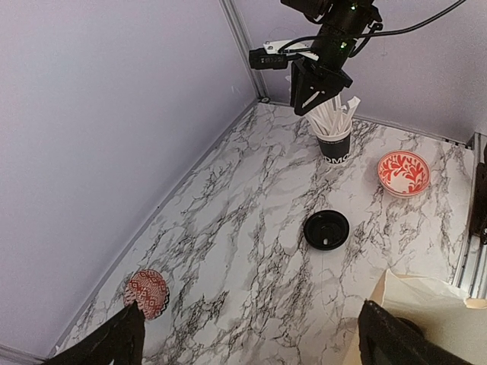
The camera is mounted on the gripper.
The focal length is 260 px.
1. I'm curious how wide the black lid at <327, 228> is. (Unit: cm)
approximately 8.8 cm
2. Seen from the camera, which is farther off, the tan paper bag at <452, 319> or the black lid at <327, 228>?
the black lid
